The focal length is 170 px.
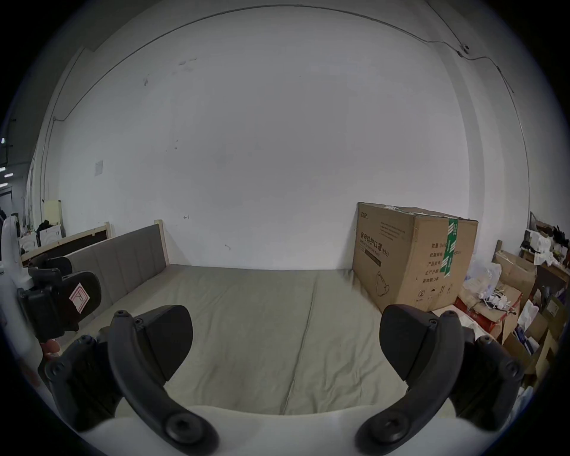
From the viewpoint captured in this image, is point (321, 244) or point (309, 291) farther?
point (321, 244)

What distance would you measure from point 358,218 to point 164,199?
1496 mm

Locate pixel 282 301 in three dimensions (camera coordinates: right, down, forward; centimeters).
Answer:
(-1.4, 38.3, 83.5)

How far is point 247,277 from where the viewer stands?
42.64 inches

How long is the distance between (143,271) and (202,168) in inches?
33.94

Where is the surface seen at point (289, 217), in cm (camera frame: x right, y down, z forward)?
(2.8, -7.6, 114.0)

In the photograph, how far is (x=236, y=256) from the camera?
120.6 centimetres

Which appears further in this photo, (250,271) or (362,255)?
(250,271)

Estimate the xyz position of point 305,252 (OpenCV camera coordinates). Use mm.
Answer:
(146, 170, 1189)

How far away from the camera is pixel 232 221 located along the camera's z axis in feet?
3.783

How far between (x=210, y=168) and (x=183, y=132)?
40.3 cm

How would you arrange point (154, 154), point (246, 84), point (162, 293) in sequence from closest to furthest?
1. point (162, 293)
2. point (246, 84)
3. point (154, 154)

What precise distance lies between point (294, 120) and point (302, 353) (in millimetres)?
1281

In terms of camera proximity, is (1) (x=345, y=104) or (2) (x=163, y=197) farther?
(2) (x=163, y=197)

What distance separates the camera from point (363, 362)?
0.427m

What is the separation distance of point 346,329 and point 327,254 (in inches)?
24.91

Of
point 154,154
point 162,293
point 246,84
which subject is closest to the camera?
point 162,293

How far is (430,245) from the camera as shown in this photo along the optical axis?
527mm

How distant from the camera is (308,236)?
3.825ft

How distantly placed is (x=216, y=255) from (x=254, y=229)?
1.234ft

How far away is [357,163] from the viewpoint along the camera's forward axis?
3.420ft

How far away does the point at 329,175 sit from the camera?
1072 millimetres

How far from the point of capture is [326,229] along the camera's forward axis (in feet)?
3.785
